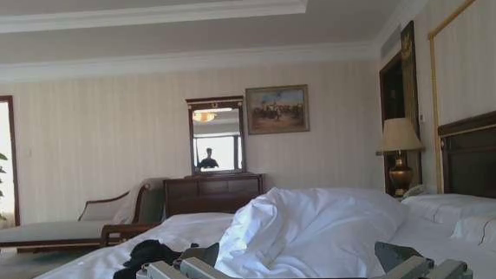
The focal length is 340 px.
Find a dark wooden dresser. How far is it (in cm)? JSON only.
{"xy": [211, 192], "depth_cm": 393.4}
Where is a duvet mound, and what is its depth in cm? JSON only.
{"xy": [299, 233], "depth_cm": 113.0}
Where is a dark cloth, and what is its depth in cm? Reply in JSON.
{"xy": [206, 162], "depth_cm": 437.0}
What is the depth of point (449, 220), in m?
1.805
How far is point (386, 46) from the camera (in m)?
4.036
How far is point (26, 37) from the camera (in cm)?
360.5
